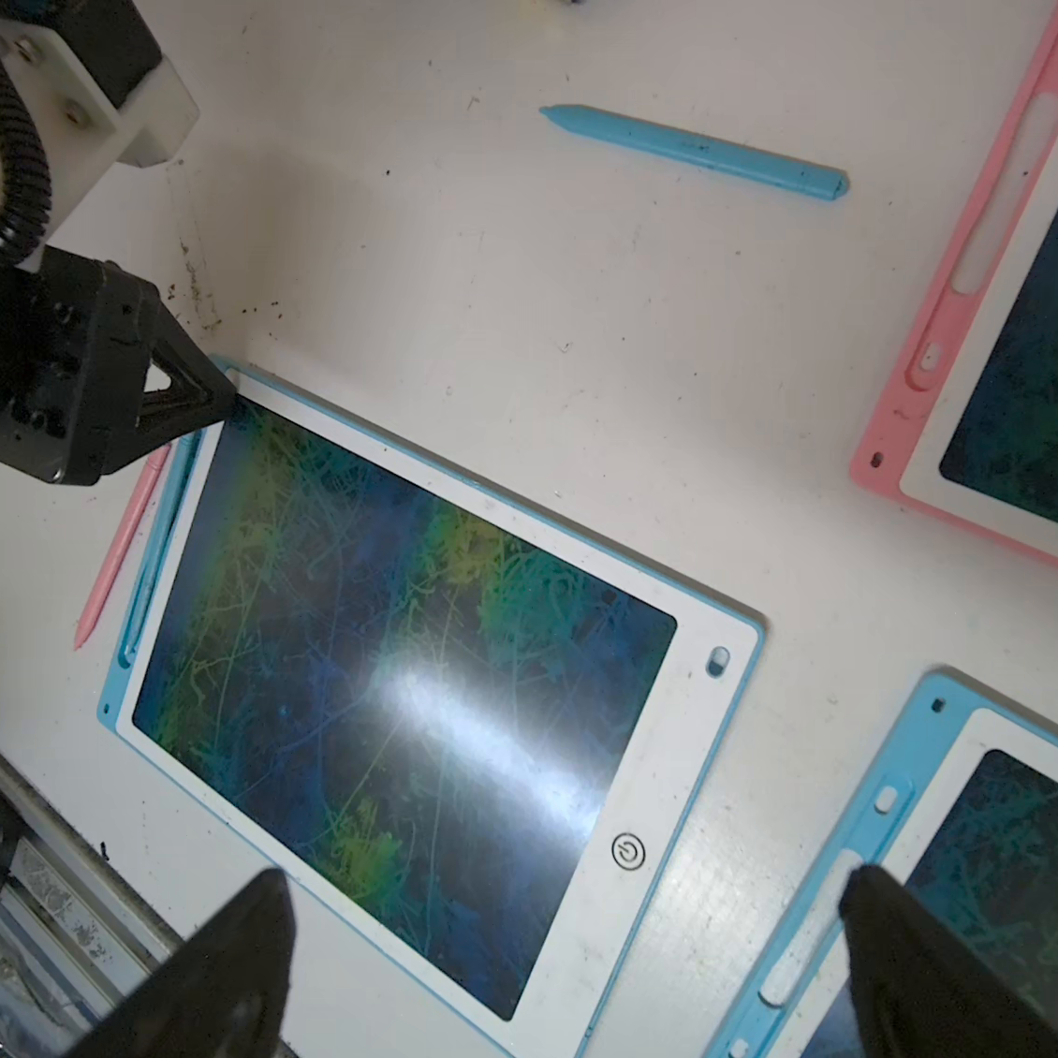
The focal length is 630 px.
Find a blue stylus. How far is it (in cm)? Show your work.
Pixel: (698, 150)
Opposite edges: (540, 110), (846, 188)
Apparent size = √((846 − 540)² + (188 − 110)²) = 316 px
Actual size ≈ 12.2 cm
Depth = focal length × actual size / apparent size = 630 × 12.2 / 316 = 24.3 cm
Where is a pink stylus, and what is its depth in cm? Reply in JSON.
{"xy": [143, 489], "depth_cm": 32.5}
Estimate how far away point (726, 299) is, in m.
0.23
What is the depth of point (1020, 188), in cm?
19.9
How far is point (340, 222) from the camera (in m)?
0.28
